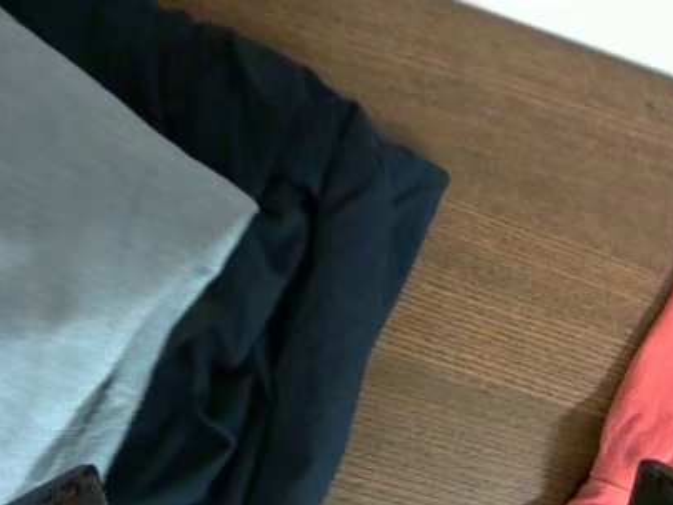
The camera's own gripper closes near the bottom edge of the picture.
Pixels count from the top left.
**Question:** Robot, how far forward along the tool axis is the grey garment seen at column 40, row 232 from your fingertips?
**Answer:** About 55 millimeters.

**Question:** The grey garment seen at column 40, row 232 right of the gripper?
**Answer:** No.

